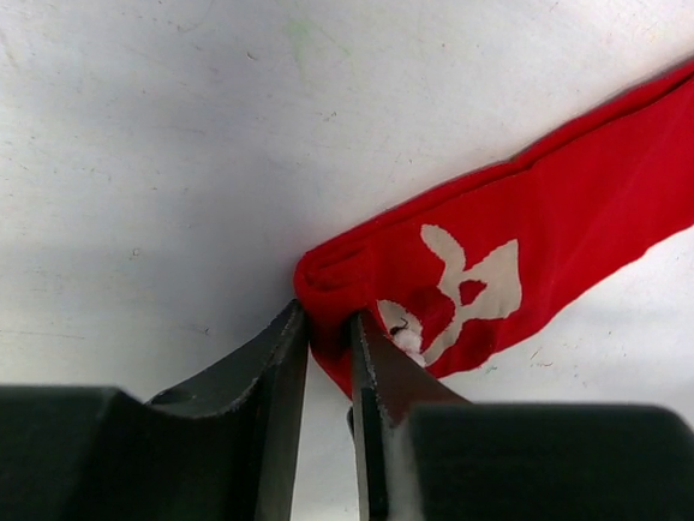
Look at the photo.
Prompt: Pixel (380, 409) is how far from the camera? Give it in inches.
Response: Estimated at 3 inches.

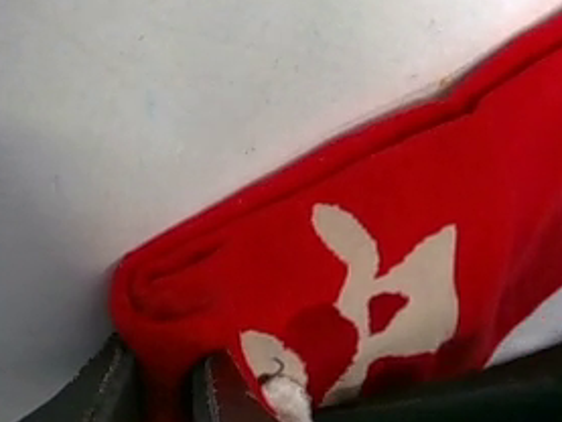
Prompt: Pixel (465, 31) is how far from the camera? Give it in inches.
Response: Estimated at 7 inches.

